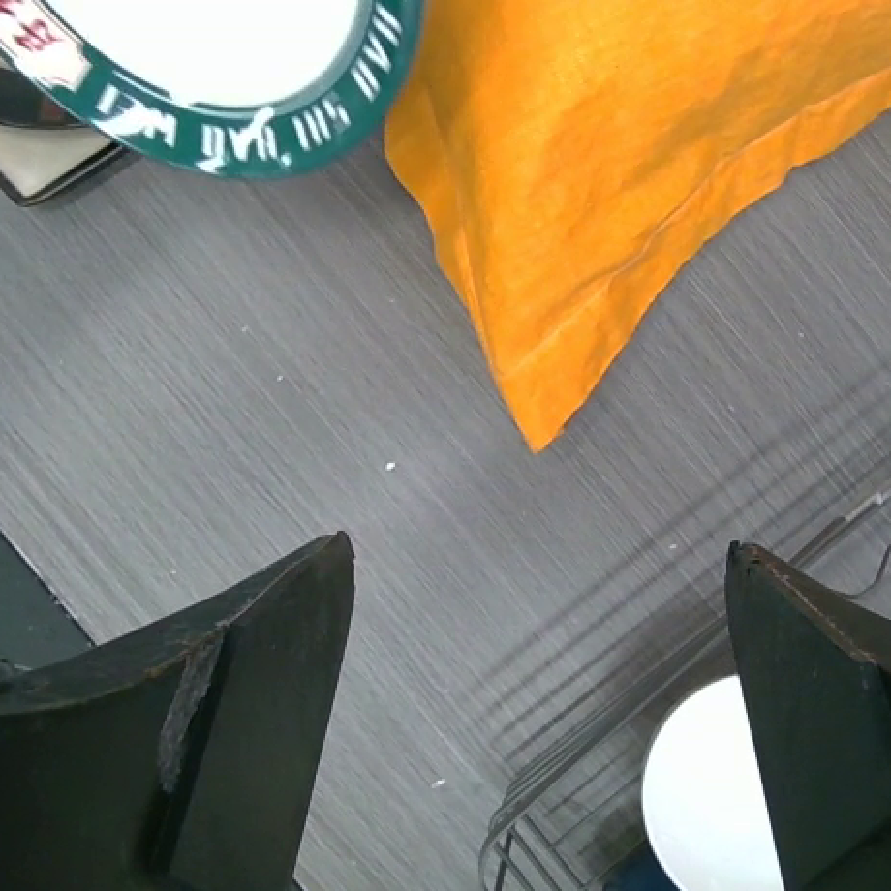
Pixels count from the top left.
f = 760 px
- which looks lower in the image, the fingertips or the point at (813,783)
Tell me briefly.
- In the image, the point at (813,783) appears lower than the fingertips.
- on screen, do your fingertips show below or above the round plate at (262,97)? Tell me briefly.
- In the photo, the fingertips are below the round plate at (262,97).
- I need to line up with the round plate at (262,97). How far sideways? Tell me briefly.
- That's 12.0 cm to the left.
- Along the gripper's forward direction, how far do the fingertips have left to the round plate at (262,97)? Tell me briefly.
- I'd say 23.9 cm.
